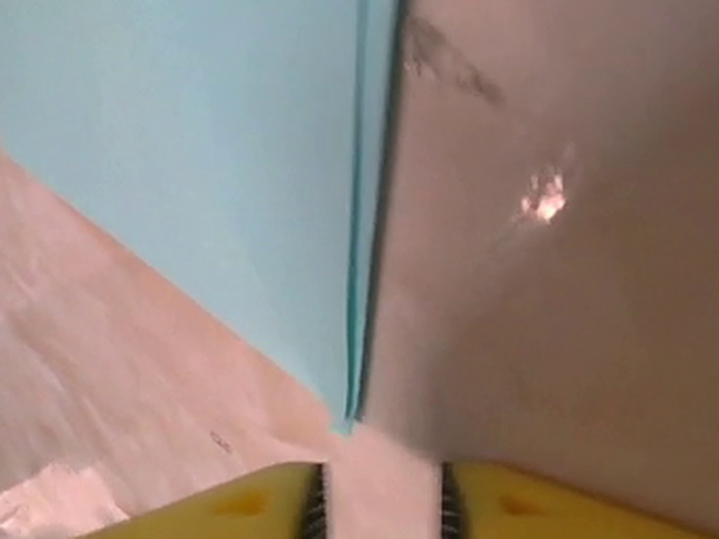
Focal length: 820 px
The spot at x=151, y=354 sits 0.145 m from the camera.
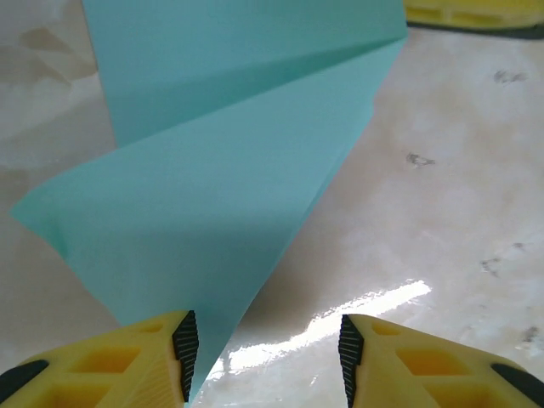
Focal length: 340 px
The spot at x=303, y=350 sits 0.129 m from the camera.
